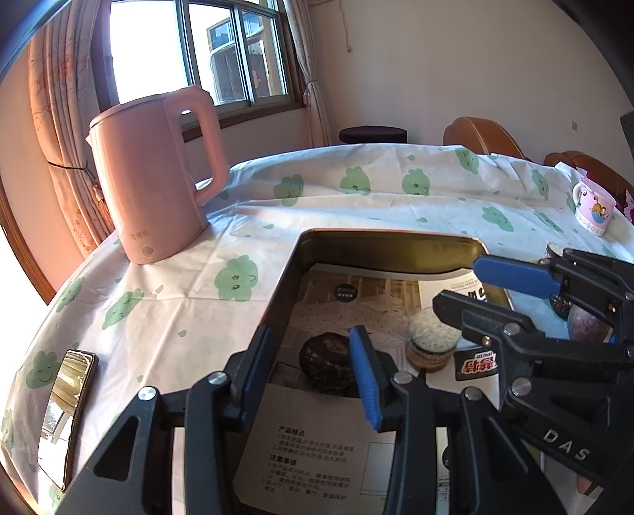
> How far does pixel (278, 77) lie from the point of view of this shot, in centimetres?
approx. 164 cm
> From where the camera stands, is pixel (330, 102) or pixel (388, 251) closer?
pixel (388, 251)
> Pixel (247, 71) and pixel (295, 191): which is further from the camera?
pixel (247, 71)
